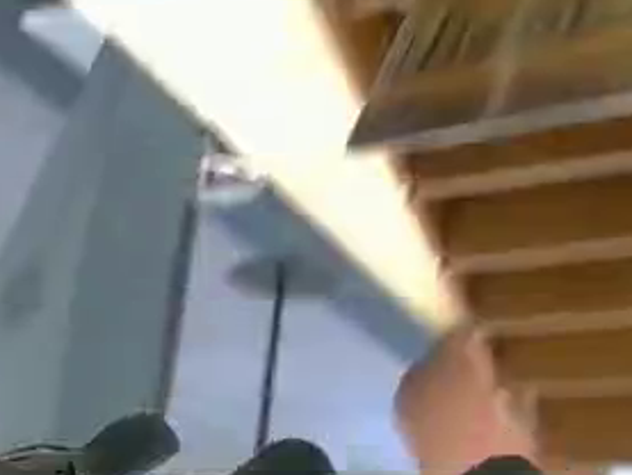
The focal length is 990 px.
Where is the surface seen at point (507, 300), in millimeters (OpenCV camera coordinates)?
(51, 17, 271)

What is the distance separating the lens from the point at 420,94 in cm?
17.9

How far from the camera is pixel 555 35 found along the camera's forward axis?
0.175 meters

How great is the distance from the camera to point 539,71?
0.168 meters

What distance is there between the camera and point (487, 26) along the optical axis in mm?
186

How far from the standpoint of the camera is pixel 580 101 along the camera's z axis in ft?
0.520

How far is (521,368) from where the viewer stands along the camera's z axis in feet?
0.919

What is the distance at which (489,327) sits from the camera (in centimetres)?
27.3

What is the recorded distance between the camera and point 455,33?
190 mm

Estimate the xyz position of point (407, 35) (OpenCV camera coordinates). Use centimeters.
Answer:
(1.8, -4.0, 19.7)

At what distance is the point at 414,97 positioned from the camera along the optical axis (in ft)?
0.588

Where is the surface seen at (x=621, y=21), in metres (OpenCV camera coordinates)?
(0.051, -0.036, 0.170)
